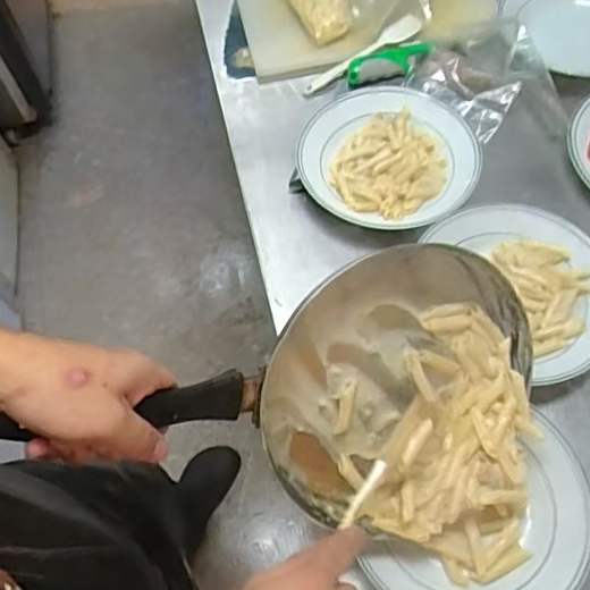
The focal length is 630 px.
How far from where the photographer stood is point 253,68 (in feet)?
3.025

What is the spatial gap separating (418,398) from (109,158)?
1689 millimetres

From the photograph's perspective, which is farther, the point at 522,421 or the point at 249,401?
the point at 522,421

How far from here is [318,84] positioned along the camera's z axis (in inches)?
35.60

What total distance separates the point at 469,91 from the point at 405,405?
1.607ft

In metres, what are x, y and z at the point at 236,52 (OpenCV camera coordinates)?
(-0.087, -0.359, 0.937)

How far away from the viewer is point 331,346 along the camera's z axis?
20.81 inches

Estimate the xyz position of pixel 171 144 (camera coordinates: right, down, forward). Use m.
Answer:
(-0.387, -0.473, 1.987)

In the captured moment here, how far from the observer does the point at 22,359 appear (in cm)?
35.2

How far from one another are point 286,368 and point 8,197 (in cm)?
157.8

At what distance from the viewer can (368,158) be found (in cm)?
79.5

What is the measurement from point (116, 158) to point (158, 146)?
0.138 m

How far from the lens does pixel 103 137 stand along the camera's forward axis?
202.5 cm

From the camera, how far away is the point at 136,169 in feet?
6.357

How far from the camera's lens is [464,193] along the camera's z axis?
2.408 feet

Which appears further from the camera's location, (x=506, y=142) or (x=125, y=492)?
(x=506, y=142)

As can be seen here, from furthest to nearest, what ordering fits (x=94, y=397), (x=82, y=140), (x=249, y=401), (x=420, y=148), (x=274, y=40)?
(x=82, y=140)
(x=274, y=40)
(x=420, y=148)
(x=249, y=401)
(x=94, y=397)

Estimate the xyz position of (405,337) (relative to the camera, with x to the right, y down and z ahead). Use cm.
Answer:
(9.7, 3.7, 55.4)

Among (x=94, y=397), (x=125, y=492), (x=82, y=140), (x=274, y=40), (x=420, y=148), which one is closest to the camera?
(x=94, y=397)

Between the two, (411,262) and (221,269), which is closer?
(411,262)

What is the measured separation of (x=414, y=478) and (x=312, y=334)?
0.580ft

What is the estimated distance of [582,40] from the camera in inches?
34.91

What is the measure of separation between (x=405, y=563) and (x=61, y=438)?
0.354 meters
